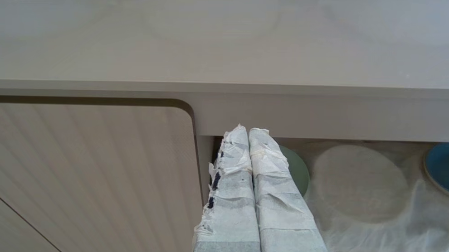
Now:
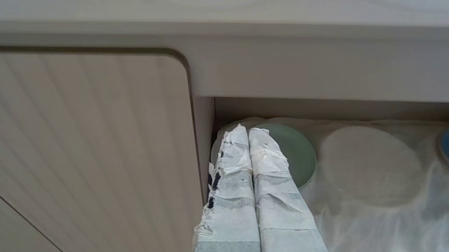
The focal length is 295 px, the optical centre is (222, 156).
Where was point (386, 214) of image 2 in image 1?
[373, 229]
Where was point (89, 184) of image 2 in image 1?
[101, 205]
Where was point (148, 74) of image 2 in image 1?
[158, 121]
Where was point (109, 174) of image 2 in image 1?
[121, 198]
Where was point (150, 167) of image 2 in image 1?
[158, 192]
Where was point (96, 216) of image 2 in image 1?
[107, 232]
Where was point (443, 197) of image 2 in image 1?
[426, 213]
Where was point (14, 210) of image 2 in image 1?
[31, 226]
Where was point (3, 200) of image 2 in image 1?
[21, 218]
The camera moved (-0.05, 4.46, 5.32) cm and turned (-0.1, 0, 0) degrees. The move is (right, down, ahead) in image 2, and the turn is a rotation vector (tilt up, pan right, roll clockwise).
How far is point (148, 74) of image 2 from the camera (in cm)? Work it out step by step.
In image 1: (158, 121)
Lens distortion: small
With the camera's turn undone = (158, 121) rotated by (0.1, 0, 0) degrees = (158, 120)
Shift in y = 120 - 74 = 46 px
Pixels from centre = 120 - 156 = -36 px
Depth = (focal length · move down - pixels from centre · move ahead) / shift = (295 · 4.46 - (-36) · 5.32) / 46 = (1315.7 - (-191.52)) / 46 = 1507.22 / 46 = 32.8 cm
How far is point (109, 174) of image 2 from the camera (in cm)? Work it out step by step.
In image 1: (121, 198)
Lens distortion: small
With the camera's turn undone = (121, 198) rotated by (0.1, 0, 0) degrees = (121, 197)
Shift in y = 197 - 174 = 23 px
Pixels from centre = 197 - 156 = 41 px
Depth = (focal length · move down - pixels from centre · move ahead) / shift = (295 · 4.46 - 41 · 5.32) / 23 = (1315.7 - 218.12) / 23 = 1097.58 / 23 = 47.7 cm
